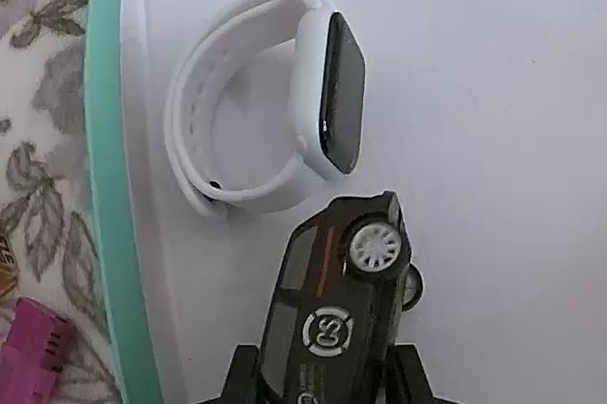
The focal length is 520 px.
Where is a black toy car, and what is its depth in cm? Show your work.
Position in the image: (344, 282)
Edges: (261, 342), (383, 366)
Apparent size = sqrt((383 - 261)**2 + (366 - 342)**2) = 124 px
Physical size ~ 2.7 cm
Depth = focal length * physical size / apparent size = 520 * 2.7 / 124 = 11.3 cm
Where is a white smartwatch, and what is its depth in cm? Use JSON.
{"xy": [264, 19], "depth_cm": 12.9}
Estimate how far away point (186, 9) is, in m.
0.159
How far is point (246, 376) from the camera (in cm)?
10.8
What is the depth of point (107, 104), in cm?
12.7
